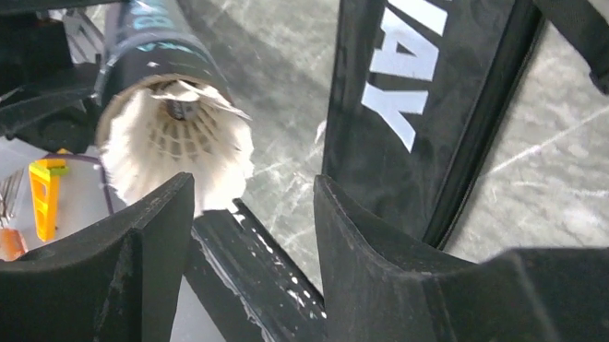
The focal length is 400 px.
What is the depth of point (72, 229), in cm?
65.4
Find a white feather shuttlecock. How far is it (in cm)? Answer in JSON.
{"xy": [180, 130], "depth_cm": 19.0}
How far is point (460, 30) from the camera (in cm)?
27.2
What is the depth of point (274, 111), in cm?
38.6
